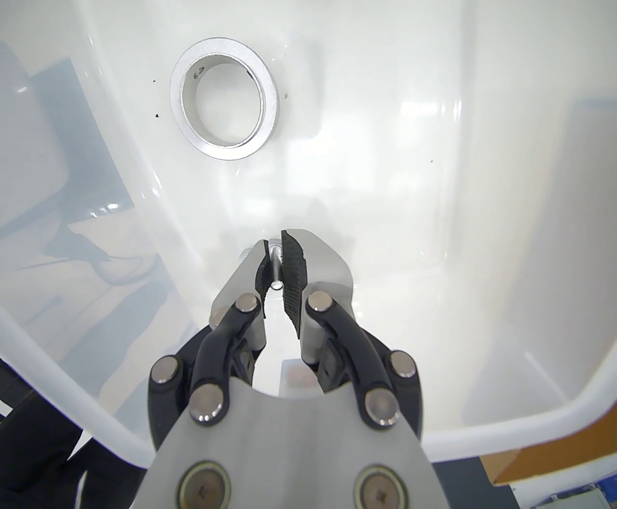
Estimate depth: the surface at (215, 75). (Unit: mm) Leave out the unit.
111

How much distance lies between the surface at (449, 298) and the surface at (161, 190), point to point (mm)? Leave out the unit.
218

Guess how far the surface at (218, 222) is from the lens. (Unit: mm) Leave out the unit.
150

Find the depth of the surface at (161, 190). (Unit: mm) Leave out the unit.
141

